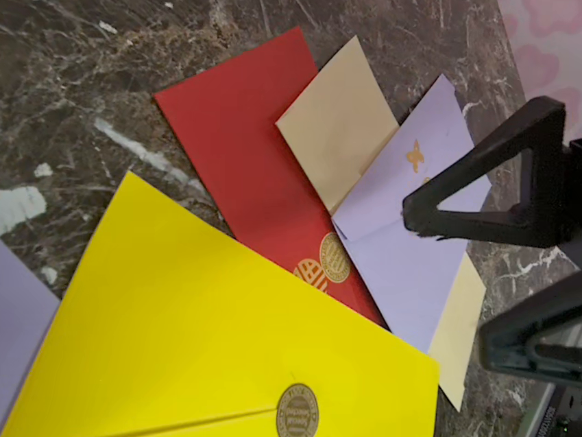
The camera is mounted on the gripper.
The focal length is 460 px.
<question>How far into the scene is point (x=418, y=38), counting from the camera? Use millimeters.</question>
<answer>374 mm.</answer>
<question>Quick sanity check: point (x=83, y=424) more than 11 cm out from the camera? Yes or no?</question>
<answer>yes</answer>
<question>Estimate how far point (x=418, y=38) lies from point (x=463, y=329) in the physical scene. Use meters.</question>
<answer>0.221 m</answer>
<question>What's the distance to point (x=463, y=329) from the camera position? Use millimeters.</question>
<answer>I'd estimate 334 mm.</answer>
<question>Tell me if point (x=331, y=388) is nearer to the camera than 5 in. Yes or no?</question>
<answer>no</answer>
